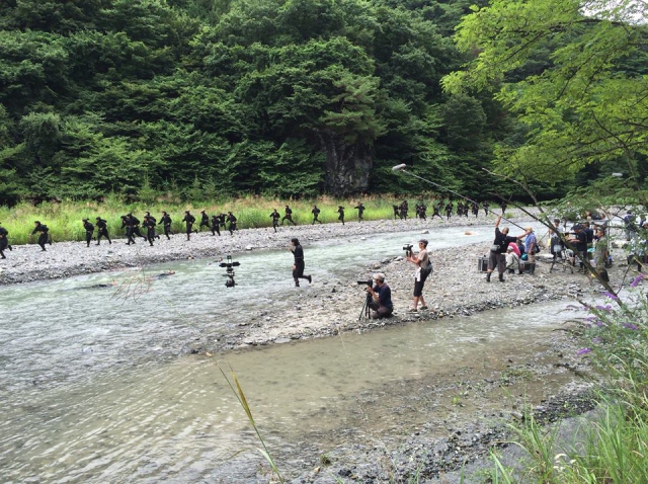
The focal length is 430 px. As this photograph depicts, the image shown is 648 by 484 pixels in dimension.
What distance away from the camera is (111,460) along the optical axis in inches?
189

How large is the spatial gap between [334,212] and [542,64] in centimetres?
3873

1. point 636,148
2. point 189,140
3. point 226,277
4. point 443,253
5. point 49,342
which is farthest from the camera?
point 189,140

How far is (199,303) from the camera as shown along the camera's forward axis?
1190 cm

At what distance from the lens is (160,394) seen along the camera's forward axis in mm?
6402

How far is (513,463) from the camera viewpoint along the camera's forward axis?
13.7 feet

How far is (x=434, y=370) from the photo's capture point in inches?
275

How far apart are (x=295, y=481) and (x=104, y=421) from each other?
291 cm

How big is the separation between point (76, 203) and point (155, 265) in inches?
623

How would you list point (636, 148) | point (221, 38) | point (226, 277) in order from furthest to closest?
point (221, 38)
point (226, 277)
point (636, 148)

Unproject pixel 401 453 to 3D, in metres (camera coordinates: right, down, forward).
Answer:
(0.84, 2.29, 4.66)

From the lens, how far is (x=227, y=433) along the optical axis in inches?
208

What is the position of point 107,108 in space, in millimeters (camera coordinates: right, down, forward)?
(-19114, -11773, 37969)

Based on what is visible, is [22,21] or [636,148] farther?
[22,21]

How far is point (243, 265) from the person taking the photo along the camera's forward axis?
17844mm

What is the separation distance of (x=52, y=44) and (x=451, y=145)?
1640 inches

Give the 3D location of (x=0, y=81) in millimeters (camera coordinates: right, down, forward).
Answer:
(-24649, -12228, 32719)

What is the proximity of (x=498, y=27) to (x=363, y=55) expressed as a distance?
133ft

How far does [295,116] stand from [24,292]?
30.1 meters

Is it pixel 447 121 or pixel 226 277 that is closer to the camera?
pixel 226 277

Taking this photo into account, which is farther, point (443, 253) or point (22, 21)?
point (22, 21)

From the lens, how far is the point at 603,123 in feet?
21.9

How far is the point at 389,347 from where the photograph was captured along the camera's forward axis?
316 inches
